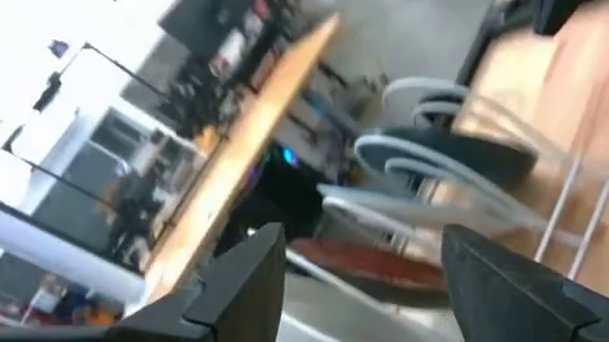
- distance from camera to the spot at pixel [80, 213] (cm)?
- ~293.6 cm.
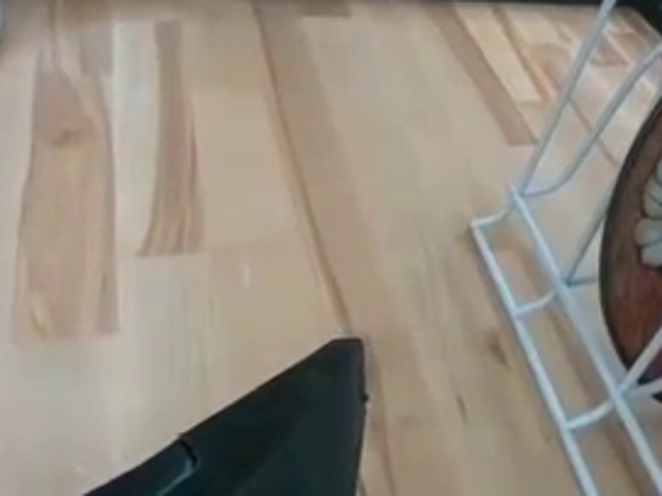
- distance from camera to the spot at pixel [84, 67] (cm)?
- ~53.9 cm.
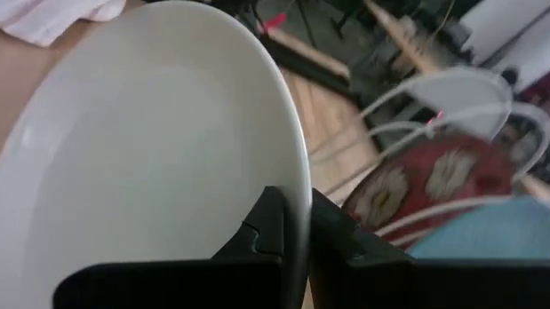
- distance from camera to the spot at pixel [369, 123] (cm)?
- ~65.8 cm.
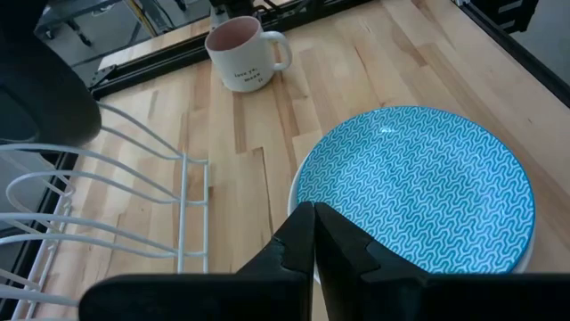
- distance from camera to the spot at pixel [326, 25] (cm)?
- ~55.2 cm.
